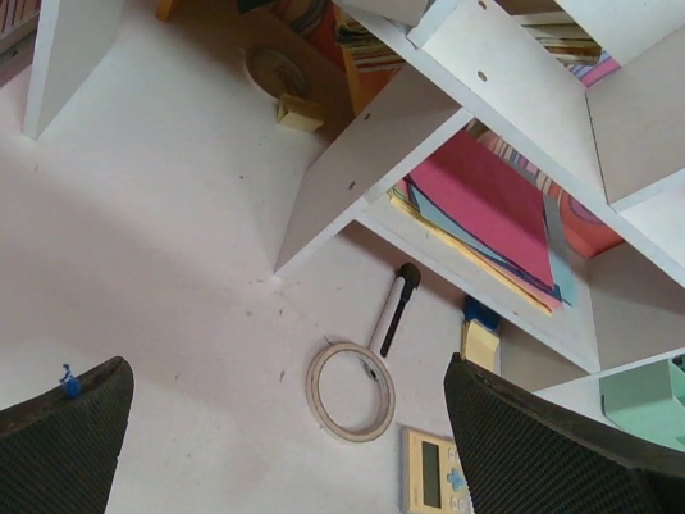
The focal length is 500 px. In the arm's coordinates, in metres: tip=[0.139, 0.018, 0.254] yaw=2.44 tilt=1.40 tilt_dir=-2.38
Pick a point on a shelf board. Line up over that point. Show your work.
Shelf board: at (565, 330)
Spot straight below the gripper: (98, 484)
Offset right in the image ≈ 0.397 m
Offset up in the image ≈ 0.160 m
Image right, in the arm's axes = (cos(yaw), sin(yaw)) = (cos(2.44), sin(2.44)) = (-0.764, 0.645)
Image up, in the arm's axes = (-sin(yaw), cos(yaw)) = (-0.645, -0.764)
Move = offset right × image right + offset up × image up = 0.397 × (-0.764, 0.645) + 0.160 × (-0.645, -0.764) = (-0.407, 0.134) m
New position = tip + move = (0.139, 0.018) + (-0.407, 0.134) = (-0.268, 0.152) m
Length of the move = √((-0.407)² + 0.134²) = 0.428 m
Lined up already (within 0.02 m)? 0.428 ≥ 0.02, so no
